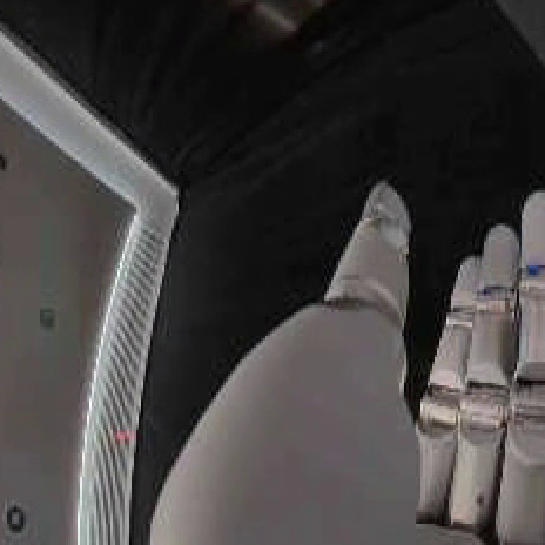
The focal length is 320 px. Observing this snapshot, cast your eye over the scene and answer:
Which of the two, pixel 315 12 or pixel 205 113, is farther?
pixel 205 113

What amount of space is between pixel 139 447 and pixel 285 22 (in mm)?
1688

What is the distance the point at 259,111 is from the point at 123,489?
161.7cm

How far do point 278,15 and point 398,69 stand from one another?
0.554 meters

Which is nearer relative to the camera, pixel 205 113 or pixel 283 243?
pixel 283 243

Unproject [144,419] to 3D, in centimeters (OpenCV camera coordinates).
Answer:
(-67.4, 55.1, 153.0)

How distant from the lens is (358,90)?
1142mm

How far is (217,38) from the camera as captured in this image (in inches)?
53.67

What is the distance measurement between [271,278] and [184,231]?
2.811 feet

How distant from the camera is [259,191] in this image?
4.452 feet

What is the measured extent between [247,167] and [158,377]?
2.908ft

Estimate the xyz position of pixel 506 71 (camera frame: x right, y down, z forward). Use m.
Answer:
(0.633, -0.519, 0.714)

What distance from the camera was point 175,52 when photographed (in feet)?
4.694

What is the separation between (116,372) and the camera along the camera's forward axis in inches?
60.88

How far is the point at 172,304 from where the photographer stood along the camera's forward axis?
1.621 metres

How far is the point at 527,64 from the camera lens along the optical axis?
66.9cm

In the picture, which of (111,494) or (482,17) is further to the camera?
(111,494)

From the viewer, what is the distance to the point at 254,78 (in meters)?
1.477

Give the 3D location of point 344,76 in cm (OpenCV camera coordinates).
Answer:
(25.4, -65.9, 123.8)

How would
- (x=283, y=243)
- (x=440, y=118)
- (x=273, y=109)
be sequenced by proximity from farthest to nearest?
(x=273, y=109), (x=283, y=243), (x=440, y=118)

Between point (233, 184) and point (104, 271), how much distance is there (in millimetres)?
754

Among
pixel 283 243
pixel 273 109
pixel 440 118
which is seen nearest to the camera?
pixel 440 118

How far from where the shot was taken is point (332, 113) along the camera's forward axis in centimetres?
119.3
